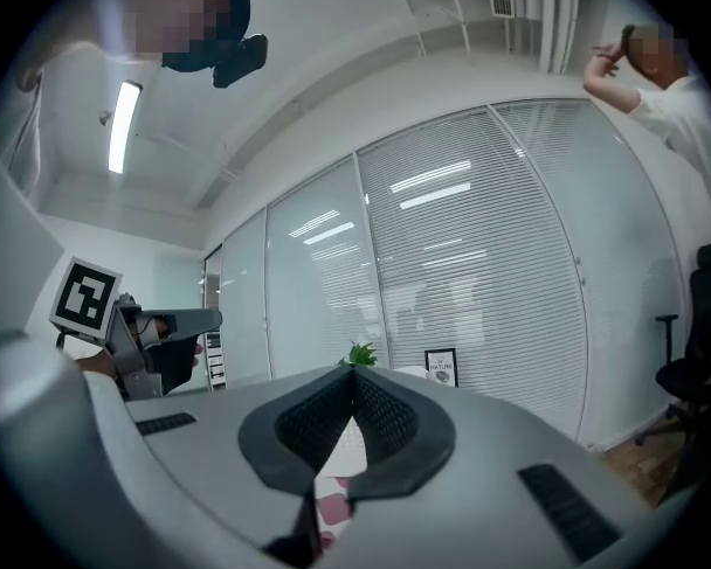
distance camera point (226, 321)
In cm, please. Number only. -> 191.9
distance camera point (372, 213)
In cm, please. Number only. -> 112.6
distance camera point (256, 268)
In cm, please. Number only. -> 167.7
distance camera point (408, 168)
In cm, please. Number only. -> 103.2
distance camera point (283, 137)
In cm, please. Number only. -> 187.1
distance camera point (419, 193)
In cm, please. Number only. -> 98.4
